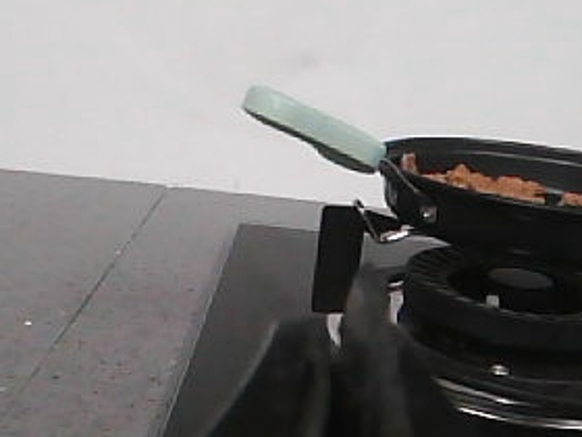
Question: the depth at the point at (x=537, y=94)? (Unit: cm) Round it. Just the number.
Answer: 73

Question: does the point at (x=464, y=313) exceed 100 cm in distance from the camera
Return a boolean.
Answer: false

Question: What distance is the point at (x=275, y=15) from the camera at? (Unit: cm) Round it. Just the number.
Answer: 72

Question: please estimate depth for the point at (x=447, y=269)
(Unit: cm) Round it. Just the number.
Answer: 47

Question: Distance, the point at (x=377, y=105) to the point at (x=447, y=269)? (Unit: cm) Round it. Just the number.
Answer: 29

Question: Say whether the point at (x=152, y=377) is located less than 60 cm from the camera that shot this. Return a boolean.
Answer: true

